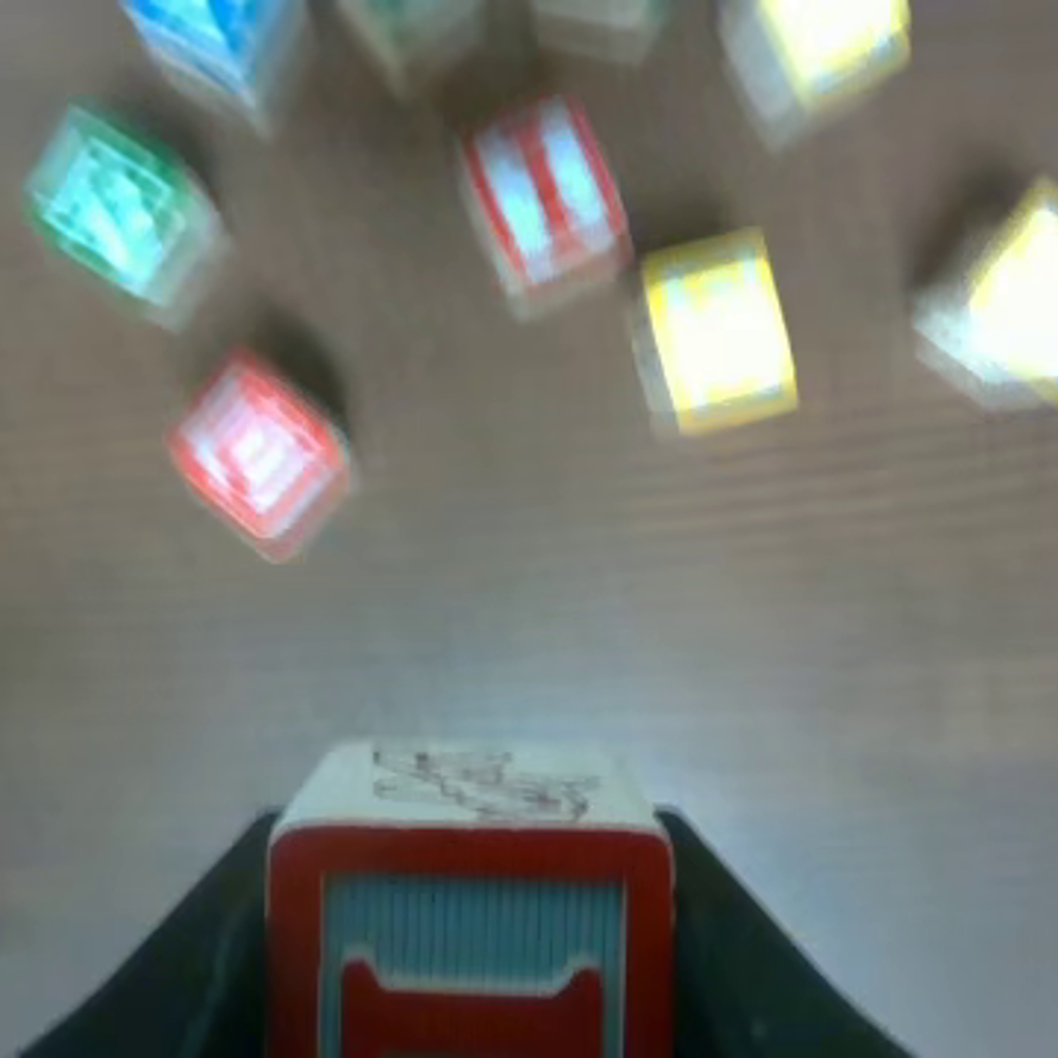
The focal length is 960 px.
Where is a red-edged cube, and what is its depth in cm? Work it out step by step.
Position in the image: (263, 459)
Edge pixels: (216, 511), (310, 402)
Size in the image = sqrt((310 - 216)^2 + (511 - 402)^2) = 144 px
Real size: about 3.4 cm
Distance from the camera = focal length * real size / size in the image = 960 * 3.4 / 144 = 22.7 cm
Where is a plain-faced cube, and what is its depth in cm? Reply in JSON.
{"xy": [539, 180], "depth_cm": 22.1}
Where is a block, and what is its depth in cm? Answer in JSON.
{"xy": [715, 339], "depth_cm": 22.4}
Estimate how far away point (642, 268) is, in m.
0.252
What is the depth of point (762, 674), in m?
0.262
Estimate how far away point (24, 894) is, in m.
0.267
